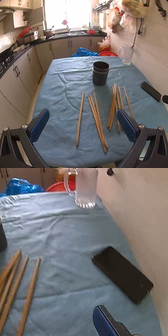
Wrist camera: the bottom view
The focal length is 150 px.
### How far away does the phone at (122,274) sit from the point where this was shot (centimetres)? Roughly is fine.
roughly 36 cm

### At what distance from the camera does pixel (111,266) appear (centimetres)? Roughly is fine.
roughly 37 cm

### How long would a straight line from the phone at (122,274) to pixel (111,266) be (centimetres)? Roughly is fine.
roughly 3 cm

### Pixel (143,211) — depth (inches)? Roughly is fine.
roughly 22 in

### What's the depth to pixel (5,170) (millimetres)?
roughly 1206 mm

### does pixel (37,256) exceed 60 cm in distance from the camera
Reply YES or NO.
NO

